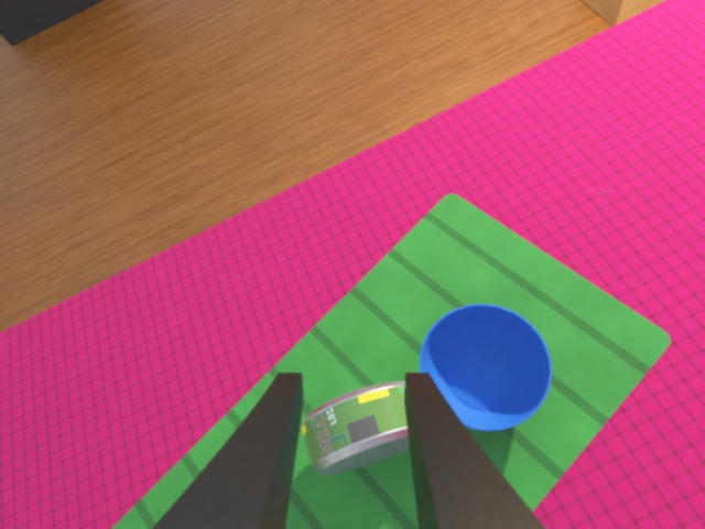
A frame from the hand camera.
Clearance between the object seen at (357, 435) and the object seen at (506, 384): 0.4 centimetres
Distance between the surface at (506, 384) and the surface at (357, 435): 12.9 centimetres
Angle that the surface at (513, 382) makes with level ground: 1°
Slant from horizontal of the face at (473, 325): 54°
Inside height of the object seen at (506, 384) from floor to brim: 3.2 centimetres
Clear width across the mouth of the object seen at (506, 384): 8.5 centimetres
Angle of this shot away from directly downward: 29°
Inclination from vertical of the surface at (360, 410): 82°
